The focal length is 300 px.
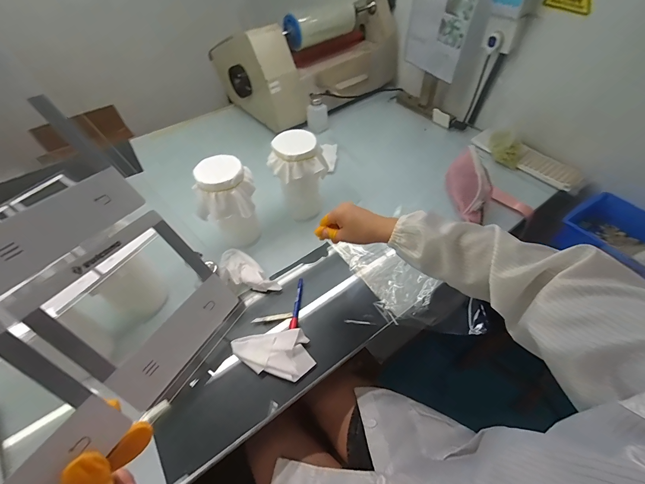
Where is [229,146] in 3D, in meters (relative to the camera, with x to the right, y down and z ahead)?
(-0.317, -0.326, 1.024)

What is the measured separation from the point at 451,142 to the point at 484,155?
179 millimetres

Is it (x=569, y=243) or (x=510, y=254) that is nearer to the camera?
(x=510, y=254)

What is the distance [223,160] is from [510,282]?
54.6 centimetres

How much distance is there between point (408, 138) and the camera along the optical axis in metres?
1.162

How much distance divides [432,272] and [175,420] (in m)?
0.731

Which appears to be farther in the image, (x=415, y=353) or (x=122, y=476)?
(x=415, y=353)

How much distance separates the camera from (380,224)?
1.584 feet

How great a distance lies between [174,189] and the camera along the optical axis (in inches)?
39.93

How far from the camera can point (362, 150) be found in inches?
52.53

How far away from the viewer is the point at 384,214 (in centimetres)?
152.0

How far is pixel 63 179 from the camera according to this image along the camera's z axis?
1.782 ft

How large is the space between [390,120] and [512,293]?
942 millimetres

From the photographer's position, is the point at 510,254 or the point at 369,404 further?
the point at 369,404

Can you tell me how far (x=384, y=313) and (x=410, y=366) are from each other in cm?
52.9

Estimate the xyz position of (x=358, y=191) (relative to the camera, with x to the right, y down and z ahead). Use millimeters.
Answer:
(179, -252, 1488)

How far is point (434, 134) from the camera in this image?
1.060 meters

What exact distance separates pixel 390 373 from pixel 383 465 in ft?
2.057

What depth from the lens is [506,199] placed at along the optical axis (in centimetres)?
77.9

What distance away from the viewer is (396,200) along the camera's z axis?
143.7 centimetres

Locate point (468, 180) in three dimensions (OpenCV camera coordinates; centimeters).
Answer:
(34.3, -14.4, 70.2)

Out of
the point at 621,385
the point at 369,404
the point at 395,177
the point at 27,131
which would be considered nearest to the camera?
the point at 621,385

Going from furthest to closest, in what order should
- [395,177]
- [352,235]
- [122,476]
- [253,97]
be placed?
[395,177], [253,97], [352,235], [122,476]
